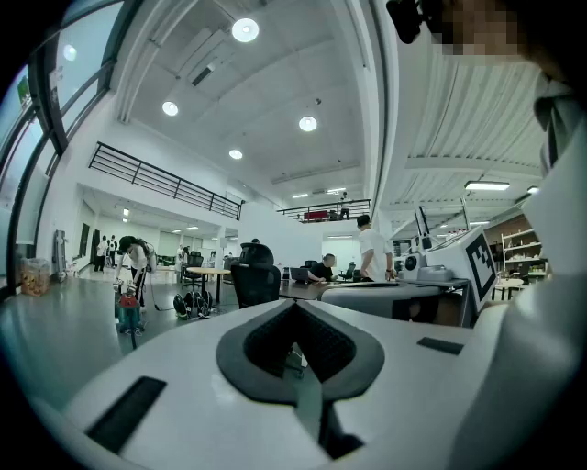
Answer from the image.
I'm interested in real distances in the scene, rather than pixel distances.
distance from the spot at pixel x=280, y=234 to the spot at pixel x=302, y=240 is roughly 3.1 feet
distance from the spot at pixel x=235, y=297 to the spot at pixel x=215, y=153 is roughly 19.5 feet
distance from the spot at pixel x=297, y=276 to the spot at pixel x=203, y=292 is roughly 6.8 feet
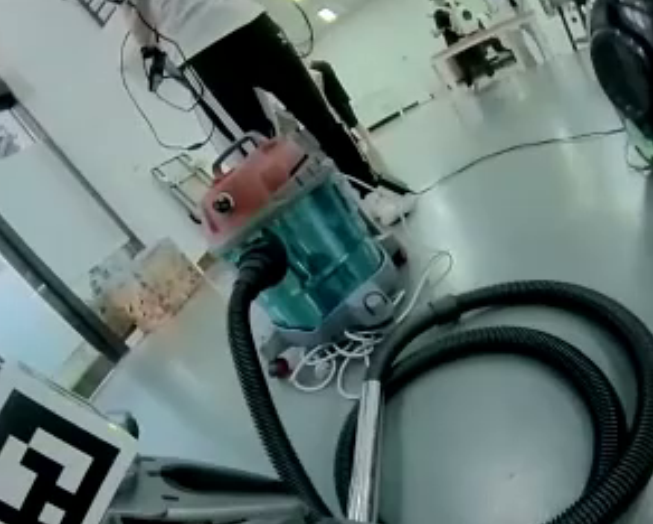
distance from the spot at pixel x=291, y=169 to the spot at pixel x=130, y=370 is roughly 6.3 feet
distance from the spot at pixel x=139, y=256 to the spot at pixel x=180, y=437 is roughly 6.7 feet
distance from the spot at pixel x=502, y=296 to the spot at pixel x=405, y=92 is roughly 25.4 feet
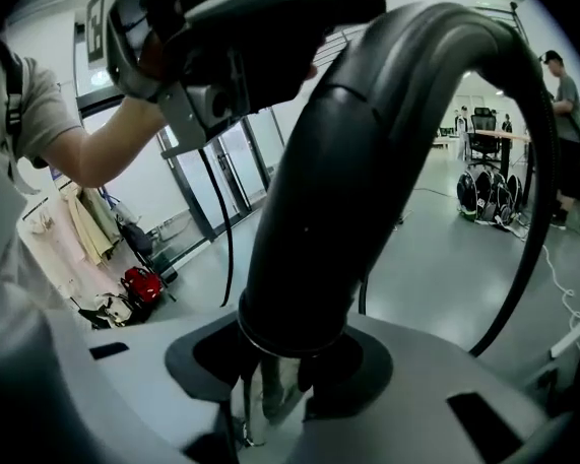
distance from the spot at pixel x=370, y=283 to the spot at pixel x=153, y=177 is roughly 8.6 feet
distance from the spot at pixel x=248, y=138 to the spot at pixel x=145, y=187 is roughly 6.7 feet
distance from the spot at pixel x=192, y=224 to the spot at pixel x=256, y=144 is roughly 6.5 feet
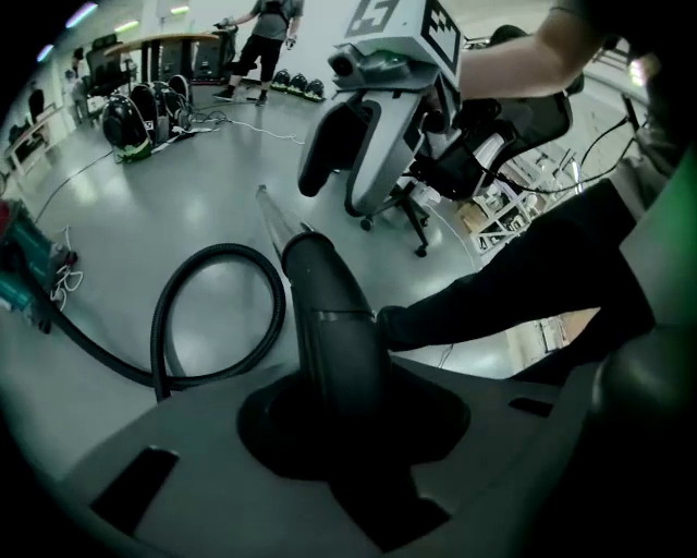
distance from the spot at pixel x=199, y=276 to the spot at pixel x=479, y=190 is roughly 3.8 feet
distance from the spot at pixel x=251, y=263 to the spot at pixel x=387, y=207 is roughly 2.5 feet
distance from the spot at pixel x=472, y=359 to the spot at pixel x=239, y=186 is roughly 5.1 feet
